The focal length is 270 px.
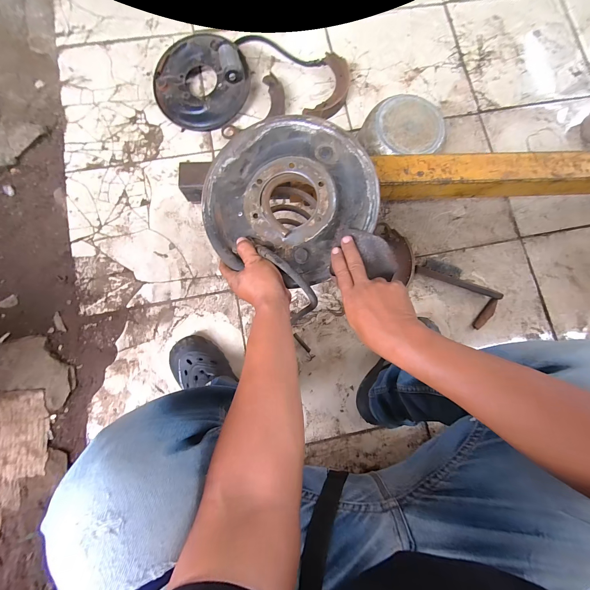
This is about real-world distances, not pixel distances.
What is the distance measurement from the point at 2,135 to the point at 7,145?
3.2cm

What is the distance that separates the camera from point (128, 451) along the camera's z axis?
220 mm

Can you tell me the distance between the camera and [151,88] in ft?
2.453

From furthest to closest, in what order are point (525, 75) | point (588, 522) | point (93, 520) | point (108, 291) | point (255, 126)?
point (525, 75) > point (108, 291) > point (255, 126) > point (588, 522) > point (93, 520)

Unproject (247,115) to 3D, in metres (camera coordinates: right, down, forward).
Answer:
(-0.136, -0.508, 0.753)

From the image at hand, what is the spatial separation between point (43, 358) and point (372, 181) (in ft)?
2.667

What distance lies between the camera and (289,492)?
228 mm

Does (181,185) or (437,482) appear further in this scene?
(181,185)

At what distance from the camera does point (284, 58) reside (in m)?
0.783

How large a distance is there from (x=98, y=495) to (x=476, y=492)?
356mm

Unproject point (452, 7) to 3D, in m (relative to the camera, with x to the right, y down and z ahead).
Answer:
(0.491, -0.895, 0.826)

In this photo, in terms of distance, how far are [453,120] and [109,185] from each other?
996 mm

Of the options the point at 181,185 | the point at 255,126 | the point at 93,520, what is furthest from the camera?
the point at 181,185

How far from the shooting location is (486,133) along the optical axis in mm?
782

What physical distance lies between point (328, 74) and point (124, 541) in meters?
1.039

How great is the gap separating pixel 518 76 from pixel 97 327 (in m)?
1.397

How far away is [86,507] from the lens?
18.6 centimetres

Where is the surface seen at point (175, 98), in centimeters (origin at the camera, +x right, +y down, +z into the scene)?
(-32.8, -53.8, 72.8)

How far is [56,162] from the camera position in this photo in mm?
709

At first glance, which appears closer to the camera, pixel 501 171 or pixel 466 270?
pixel 501 171

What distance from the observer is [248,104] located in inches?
29.67

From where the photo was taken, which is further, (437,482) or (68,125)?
(68,125)

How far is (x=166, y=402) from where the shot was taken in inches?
13.20
